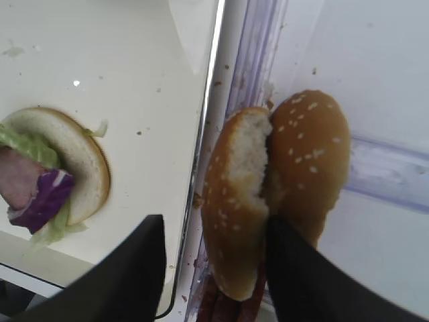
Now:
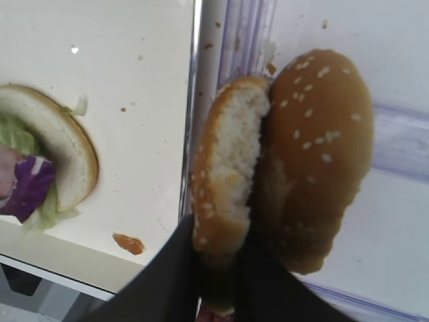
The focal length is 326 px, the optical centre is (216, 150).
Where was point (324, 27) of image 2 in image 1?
[313, 73]
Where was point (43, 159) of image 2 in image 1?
[65, 173]
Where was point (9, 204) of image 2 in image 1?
[26, 214]
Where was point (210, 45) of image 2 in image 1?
[219, 83]
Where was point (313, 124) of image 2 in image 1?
[303, 144]
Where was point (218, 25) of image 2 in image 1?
[227, 67]
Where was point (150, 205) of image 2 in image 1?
hidden
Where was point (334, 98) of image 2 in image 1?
[320, 125]
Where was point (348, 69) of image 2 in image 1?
[331, 105]
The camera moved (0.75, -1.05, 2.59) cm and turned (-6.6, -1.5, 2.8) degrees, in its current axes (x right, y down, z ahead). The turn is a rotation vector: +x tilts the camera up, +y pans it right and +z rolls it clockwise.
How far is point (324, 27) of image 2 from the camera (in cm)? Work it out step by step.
In image 1: (313, 73)
Lens distortion: small
Corrected for the turn = (313, 73) rotated by (6.6, 1.5, -2.8) degrees = (321, 26)
Shift in x = 321 − 324 = -3 px, too small to triangulate
Depth by eye ≈ 14.5 cm
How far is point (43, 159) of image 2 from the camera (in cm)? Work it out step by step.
In image 1: (65, 173)
Lens distortion: small
Corrected for the turn = (65, 173) rotated by (6.6, 1.5, -2.8) degrees = (76, 142)
Shift in x = 76 − 43 = 33 px
Pixels from centre = 76 − 216 = -140 px
Depth = (focal length × move right − pixels from centre × move ahead) ÷ shift = (326 × 0.75 − (-140) × 2.59) ÷ 33 = (244.5 − (-362.6)) ÷ 33 = 607.1 ÷ 33 = 18.4 cm
